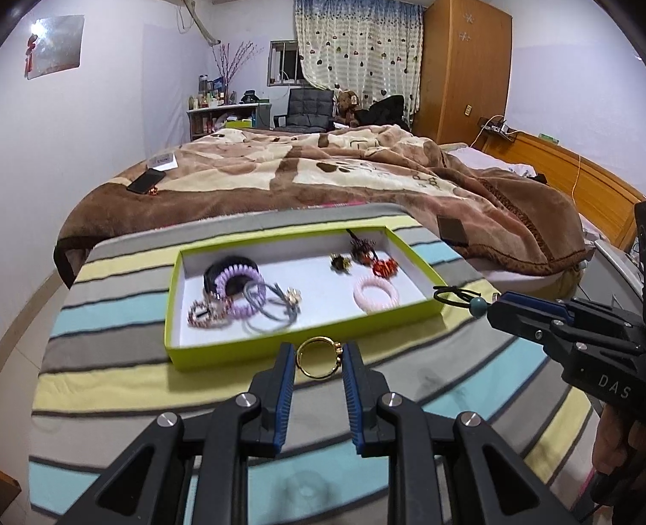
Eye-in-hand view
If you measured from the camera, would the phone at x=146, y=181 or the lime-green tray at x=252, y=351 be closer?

the lime-green tray

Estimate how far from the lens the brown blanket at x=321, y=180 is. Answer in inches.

around 32 in

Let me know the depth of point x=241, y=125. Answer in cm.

around 205 cm

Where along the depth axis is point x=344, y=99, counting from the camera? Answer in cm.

around 214 cm

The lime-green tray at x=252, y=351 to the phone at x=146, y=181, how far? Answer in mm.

around 797 mm

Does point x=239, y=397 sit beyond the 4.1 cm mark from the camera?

yep

